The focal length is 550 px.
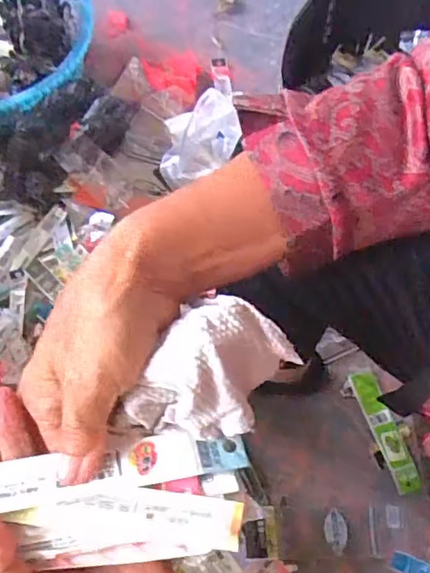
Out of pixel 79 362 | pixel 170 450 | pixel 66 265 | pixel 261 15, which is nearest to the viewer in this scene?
pixel 79 362

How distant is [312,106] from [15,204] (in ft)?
2.17

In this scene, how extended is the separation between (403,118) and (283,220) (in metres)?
0.08

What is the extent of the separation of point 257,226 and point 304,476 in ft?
1.62

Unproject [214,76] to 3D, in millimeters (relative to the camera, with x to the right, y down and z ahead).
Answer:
(4, -328, 953)

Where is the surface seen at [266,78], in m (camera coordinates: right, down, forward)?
(0.090, -0.337, 0.978)

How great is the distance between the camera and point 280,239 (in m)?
0.30

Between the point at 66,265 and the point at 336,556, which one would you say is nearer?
the point at 336,556

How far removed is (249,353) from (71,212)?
1.987 feet

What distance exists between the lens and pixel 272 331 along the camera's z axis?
0.29 meters

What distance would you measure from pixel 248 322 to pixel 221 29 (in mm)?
832

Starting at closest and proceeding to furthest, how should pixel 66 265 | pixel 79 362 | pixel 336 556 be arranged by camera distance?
pixel 79 362 → pixel 336 556 → pixel 66 265

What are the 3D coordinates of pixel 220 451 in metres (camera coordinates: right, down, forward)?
(0.003, 0.088, 0.279)

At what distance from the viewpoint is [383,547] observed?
25.25 inches

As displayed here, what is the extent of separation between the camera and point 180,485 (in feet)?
0.87

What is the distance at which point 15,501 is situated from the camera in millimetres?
251

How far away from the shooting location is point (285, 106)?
30.3 centimetres

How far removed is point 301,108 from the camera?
0.30 m

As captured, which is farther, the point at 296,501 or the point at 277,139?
the point at 296,501

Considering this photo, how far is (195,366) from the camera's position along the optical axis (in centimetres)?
25.5

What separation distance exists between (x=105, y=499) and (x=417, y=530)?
54.1 cm

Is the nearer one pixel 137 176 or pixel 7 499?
pixel 7 499

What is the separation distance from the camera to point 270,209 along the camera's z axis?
28.9cm
